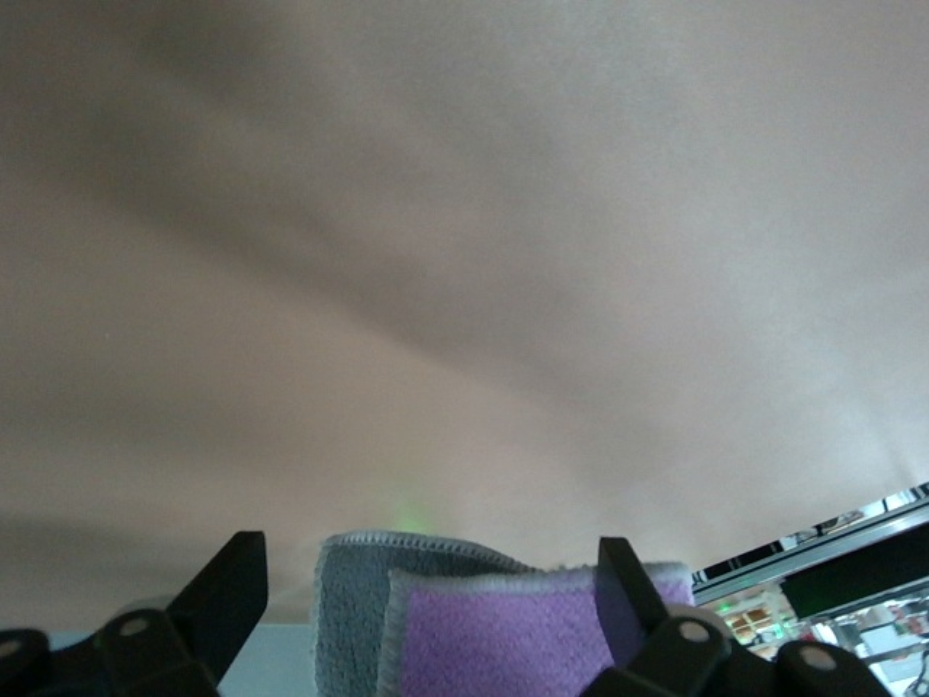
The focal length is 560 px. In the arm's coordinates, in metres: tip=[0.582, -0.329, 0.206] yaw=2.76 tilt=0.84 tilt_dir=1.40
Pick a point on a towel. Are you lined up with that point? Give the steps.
Towel: pixel (356, 562)
Going straight down, the gripper lands at: (349, 165)
Offset right in the picture ≈ -0.030 m
Offset up in the picture ≈ -0.067 m
Picture right, in the arm's axes = (cos(yaw), sin(yaw)) = (cos(2.76), sin(2.76)) = (-0.928, 0.372)
Picture up, in the arm's axes = (-sin(yaw), cos(yaw)) = (-0.372, -0.928)
Move = offset right × picture right + offset up × picture up = -0.030 × (-0.928, 0.372) + (-0.067) × (-0.372, -0.928) = (0.053, 0.051) m
New position = tip + move = (0.582, -0.329) + (0.053, 0.051) = (0.635, -0.278) m
Length of the move = √(0.053² + 0.051²) = 0.074 m
Lined up (within 0.02 m)? 0.074 ≥ 0.02, so no
